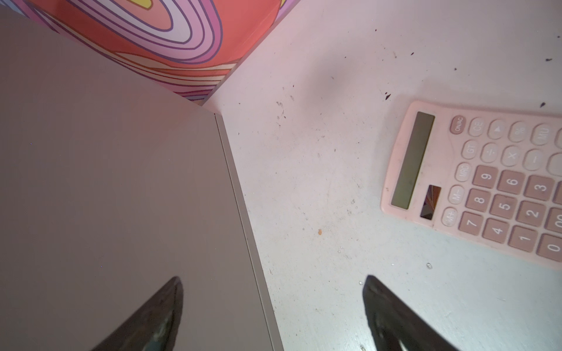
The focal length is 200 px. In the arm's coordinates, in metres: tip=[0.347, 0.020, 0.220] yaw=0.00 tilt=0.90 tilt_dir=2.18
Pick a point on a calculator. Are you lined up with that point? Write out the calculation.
Calculator: at (473, 182)
Where the gripper would land if it went straight down: (360, 246)
Gap right in the picture ≈ 0.113 m
Gap up in the picture ≈ 0.063 m
Picture right, in the arm's axes = (cos(yaw), sin(yaw)) = (cos(0.00), sin(0.00)) = (1.000, 0.000)
Picture up, in the arm's axes = (-sin(yaw), cos(yaw)) = (0.000, 1.000)
Move = gap right × picture right + gap up × picture up = 0.113 × (1.000, 0.000) + 0.063 × (0.000, 1.000) = (0.113, 0.063) m
Target = tip + move = (0.347, 0.020) + (0.113, 0.063) = (0.460, 0.083) m
Length of the move = √(0.113² + 0.063²) = 0.129 m
Lined up (within 0.02 m)? 0.129 ≥ 0.02, so no
